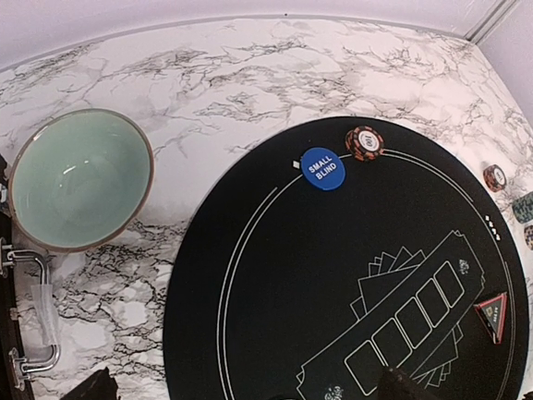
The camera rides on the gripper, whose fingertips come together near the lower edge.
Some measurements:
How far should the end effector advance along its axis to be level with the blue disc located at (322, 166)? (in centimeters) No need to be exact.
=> 25 cm
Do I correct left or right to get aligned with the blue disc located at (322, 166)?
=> right
